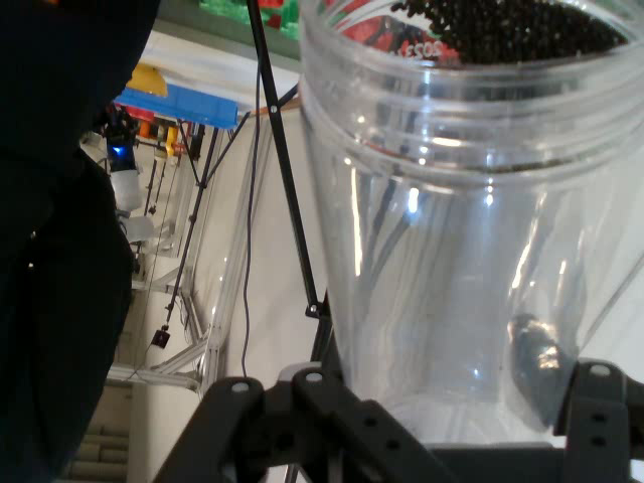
### Judging by depth only, is the spot at pixel column 172, row 57 nearer to the viewer than the spot at pixel column 195, row 32? Answer yes or no.
no

### Does the spot at pixel column 227, row 68 lie farther from the camera than the spot at pixel column 186, row 40? Answer yes or no.
yes

### So how far away from us is the spot at pixel column 290, row 312 in this picture? Answer in meters. Leave out the unit.
2.40

### What's the camera's distance to the spot at pixel column 213, row 373? Answer in meters. Leave out the unit.
3.55

